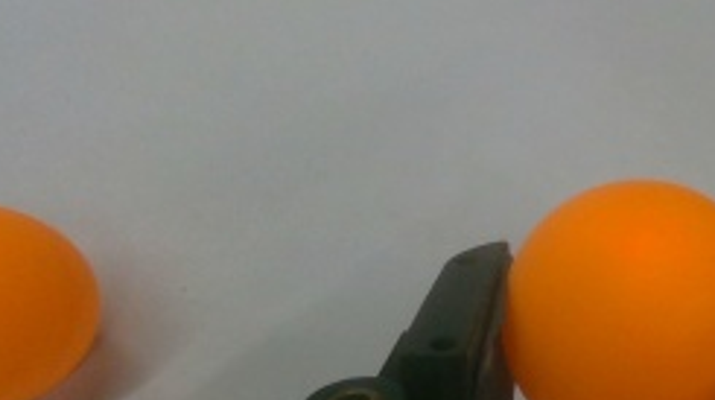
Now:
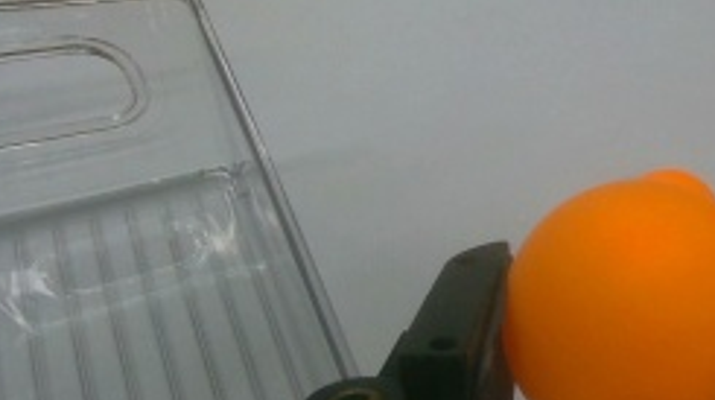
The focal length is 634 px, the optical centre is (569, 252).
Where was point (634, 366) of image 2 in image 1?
moved
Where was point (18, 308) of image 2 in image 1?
out of view
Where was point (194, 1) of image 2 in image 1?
out of view
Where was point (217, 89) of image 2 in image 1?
out of view
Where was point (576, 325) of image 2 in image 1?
moved
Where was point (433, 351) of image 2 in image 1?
on the gripper
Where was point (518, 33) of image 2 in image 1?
out of view
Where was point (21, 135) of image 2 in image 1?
out of view
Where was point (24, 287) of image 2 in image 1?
out of view
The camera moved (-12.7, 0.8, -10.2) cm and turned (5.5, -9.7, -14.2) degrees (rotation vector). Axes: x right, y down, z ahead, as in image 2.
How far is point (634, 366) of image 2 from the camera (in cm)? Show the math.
Match in image 1: it moved, so can't triangulate
Depth by eye ≈ 7.0 cm
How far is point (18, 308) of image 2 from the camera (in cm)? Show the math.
Match in image 1: out of view, so can't triangulate
Depth by eye ≈ 18.6 cm
